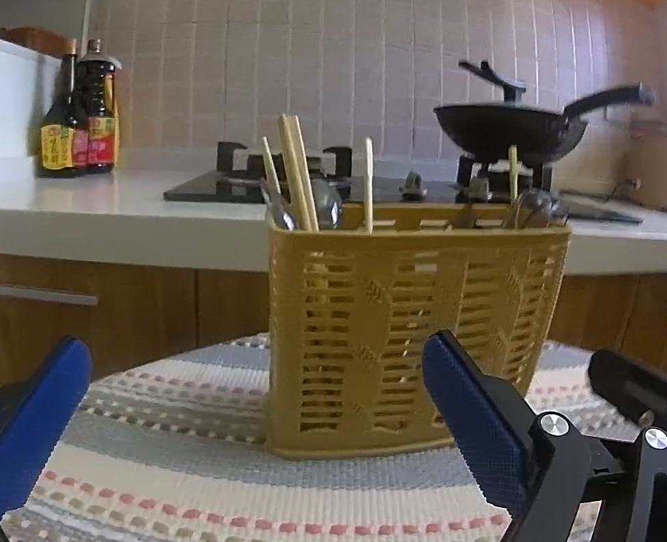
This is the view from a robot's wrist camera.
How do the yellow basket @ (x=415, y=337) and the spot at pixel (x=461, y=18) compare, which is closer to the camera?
The yellow basket @ (x=415, y=337).
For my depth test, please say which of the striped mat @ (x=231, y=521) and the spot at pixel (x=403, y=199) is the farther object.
The spot at pixel (x=403, y=199).
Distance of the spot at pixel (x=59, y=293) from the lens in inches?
Around 14.6 in.
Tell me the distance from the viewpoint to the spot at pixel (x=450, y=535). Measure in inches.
Around 7.4 in.
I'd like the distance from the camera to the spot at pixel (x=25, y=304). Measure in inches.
Around 14.7 in.
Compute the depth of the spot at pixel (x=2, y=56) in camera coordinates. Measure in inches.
Around 18.3 in.
